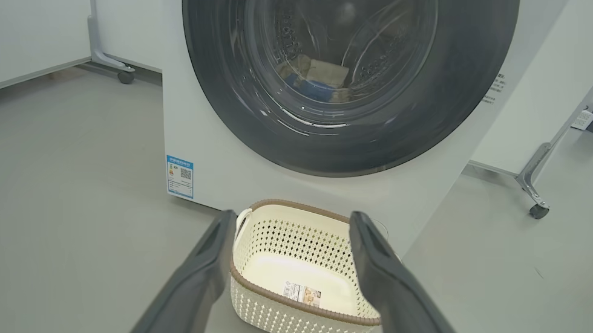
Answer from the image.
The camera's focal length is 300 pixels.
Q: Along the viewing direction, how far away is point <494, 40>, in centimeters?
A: 39.5 centimeters
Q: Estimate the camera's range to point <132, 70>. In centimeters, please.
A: 128.1 centimeters
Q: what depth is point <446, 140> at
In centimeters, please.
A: 50.7 centimeters
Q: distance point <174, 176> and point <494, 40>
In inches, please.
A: 25.1 inches
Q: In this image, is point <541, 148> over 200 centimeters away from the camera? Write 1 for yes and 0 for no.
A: 0
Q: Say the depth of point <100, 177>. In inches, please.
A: 29.4 inches
